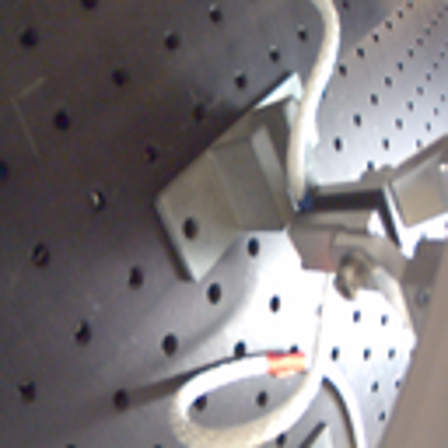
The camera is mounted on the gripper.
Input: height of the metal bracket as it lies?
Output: 2.9 centimetres
